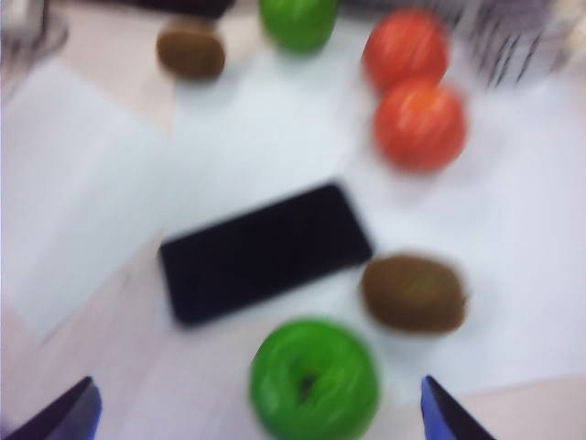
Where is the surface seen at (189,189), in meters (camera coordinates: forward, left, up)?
(0.395, 0.104, 0.028)

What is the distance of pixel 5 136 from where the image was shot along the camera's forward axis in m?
0.464

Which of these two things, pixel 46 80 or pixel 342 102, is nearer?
pixel 342 102

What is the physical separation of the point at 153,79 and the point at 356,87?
0.231 metres

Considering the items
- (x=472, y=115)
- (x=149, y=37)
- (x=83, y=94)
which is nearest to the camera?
(x=472, y=115)

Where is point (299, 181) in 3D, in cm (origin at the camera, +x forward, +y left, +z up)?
(38.2, -0.2, 3.4)

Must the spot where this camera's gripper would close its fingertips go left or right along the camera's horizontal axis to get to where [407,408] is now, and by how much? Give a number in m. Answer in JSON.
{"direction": "right", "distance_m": 0.083}

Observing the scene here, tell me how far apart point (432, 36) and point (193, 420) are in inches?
13.99

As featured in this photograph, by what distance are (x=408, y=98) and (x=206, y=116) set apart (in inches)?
8.56

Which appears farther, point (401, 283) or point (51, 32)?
point (51, 32)

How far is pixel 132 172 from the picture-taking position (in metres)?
0.415

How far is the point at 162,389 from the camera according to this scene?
31.3 centimetres

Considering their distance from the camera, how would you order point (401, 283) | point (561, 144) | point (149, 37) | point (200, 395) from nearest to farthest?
point (401, 283) < point (200, 395) < point (561, 144) < point (149, 37)

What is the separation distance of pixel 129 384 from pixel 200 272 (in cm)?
9.7

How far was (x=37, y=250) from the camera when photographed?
38.7 cm

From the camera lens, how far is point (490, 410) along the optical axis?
0.276 m

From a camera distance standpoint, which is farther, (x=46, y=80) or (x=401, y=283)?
(x=46, y=80)

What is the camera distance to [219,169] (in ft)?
1.318

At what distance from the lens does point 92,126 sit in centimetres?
45.3

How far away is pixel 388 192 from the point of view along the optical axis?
1.192ft

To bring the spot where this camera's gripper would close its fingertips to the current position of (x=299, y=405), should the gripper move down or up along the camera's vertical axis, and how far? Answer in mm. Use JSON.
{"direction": "down", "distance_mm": 65}

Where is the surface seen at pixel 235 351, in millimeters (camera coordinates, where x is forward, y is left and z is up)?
(318, 48, -101)

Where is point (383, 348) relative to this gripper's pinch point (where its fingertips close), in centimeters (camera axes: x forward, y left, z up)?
(20.7, -7.1, -5.7)

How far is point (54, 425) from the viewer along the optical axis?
0.250 feet

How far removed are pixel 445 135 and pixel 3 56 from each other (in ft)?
1.819

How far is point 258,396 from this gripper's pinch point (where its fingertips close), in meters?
0.155

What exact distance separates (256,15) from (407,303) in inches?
15.85
